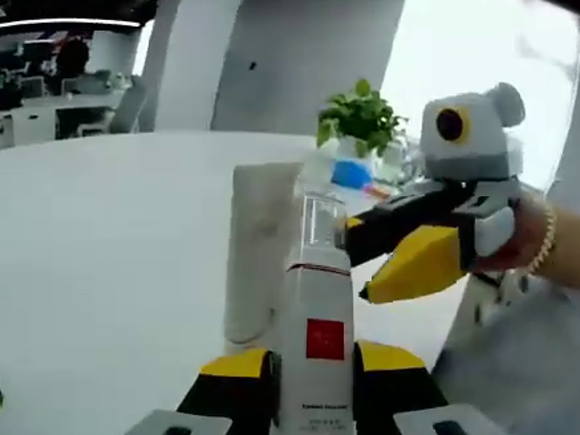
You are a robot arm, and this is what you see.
> Pixel <550, 231> is less than 0.3 m from camera, true? Reply YES or NO.
YES
> Which of pixel <328, 37> and pixel <428, 37> is at the front, depth-wise?
Pixel <428, 37>, by the look of it.
> From pixel <550, 231>, how far is pixel <197, 74>?
3.13 m
> Guess how far pixel <308, 94> is from the lens.
Looks like 2.83 m.
> Could you check which is nearer to the camera, pixel <185, 321> or pixel <197, 74>?
Pixel <185, 321> is the nearer one.
> What's the depth of pixel <290, 80> in this frame?
It's 2.94 m away.
